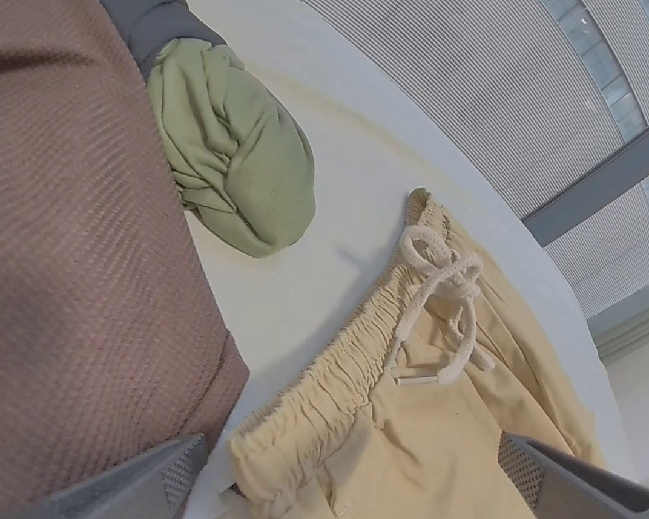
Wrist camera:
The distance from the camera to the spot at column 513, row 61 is 35.3 in.
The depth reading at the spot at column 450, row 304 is 7.3 in.
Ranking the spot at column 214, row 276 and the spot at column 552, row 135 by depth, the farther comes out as the spot at column 552, row 135.
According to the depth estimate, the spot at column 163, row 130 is 5.0 in from the camera.
